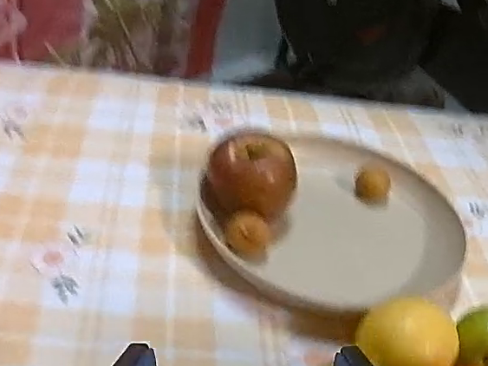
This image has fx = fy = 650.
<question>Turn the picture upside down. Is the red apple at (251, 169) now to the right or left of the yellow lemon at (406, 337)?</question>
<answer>right</answer>
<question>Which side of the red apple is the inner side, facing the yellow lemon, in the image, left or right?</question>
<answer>right</answer>
